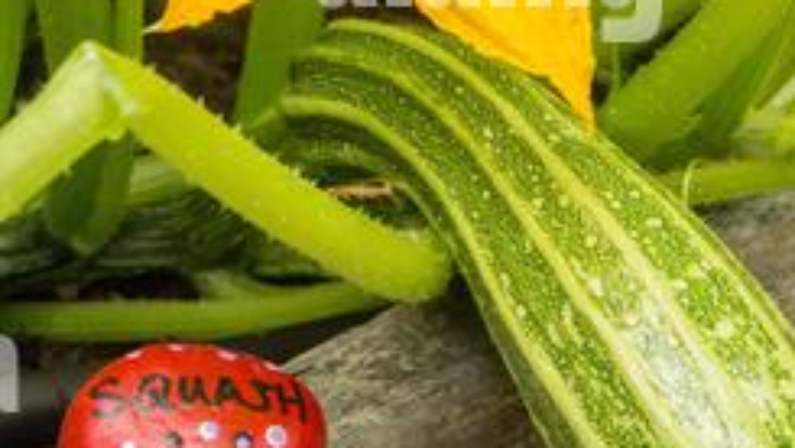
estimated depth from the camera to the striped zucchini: 94.0 cm
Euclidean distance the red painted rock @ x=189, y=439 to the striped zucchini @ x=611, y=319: 10.5 cm
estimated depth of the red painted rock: 93.9 cm
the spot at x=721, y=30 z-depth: 99.3 cm
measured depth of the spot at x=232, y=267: 107.3 cm
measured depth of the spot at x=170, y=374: 95.1 cm
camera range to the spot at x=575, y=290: 94.8 cm
